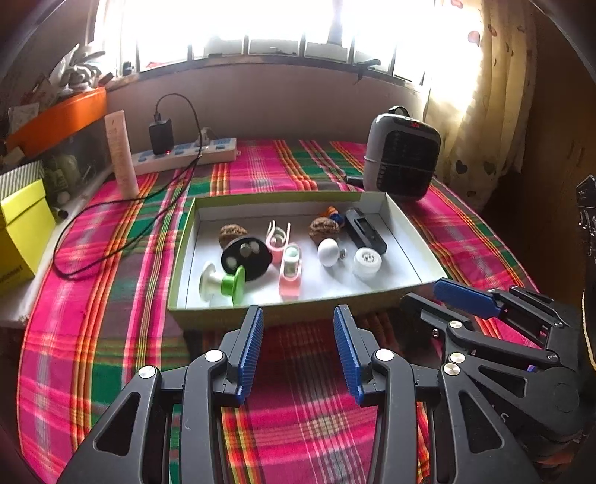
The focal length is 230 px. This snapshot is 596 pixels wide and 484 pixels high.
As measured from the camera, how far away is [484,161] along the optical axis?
1.882 ft

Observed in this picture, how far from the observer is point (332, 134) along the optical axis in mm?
574

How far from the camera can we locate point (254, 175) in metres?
0.359

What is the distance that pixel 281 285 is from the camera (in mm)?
185

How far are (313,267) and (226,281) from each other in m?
0.088

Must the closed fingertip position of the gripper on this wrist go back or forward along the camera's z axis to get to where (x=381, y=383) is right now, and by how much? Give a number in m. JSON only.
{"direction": "back", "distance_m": 0.064}

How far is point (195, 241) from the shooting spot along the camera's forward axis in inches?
9.17

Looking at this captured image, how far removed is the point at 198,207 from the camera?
9.65 inches

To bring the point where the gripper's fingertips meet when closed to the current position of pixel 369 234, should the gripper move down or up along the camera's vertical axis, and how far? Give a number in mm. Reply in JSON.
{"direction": "up", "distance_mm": 54}

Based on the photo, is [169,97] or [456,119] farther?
[456,119]

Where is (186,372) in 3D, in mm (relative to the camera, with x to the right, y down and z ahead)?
(-39, 42, 65)

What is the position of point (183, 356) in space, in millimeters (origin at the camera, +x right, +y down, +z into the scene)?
(-89, 81, 149)

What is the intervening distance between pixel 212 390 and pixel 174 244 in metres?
0.209

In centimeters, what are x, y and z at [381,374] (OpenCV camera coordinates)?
(3.0, 4.4, 7.1)

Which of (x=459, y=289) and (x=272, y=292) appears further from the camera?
(x=272, y=292)

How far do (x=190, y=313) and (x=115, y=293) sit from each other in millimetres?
115

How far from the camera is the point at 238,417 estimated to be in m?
0.124

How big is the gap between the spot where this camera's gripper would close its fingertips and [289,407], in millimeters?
73

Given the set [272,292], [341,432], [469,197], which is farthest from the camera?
[469,197]

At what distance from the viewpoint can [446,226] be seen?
1.018 ft

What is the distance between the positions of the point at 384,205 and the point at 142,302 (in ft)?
0.994

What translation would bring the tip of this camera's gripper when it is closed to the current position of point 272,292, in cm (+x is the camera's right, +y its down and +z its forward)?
(-2.3, 0.0, 6.9)

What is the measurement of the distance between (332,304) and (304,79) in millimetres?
555

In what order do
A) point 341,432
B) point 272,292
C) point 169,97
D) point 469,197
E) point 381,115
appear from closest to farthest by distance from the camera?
point 341,432 → point 272,292 → point 381,115 → point 169,97 → point 469,197

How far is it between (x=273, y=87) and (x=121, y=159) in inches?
15.51

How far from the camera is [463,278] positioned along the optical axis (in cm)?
23.3

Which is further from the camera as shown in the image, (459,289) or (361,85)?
(361,85)
